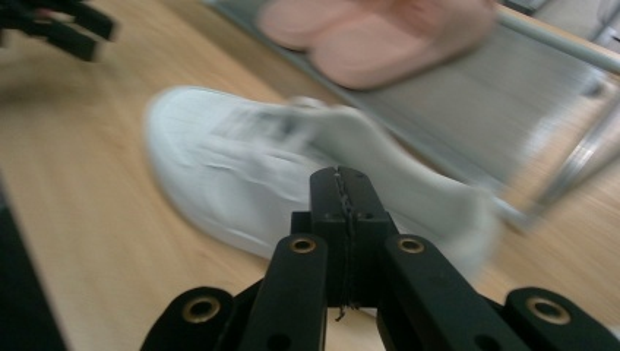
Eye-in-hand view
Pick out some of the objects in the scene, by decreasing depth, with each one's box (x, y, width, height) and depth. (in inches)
- pink slipper: [257, 0, 133, 50], 14.2 in
- pink slipper: [310, 0, 186, 89], 13.7 in
- gray metal shoe rack: [205, 0, 415, 231], 12.5 in

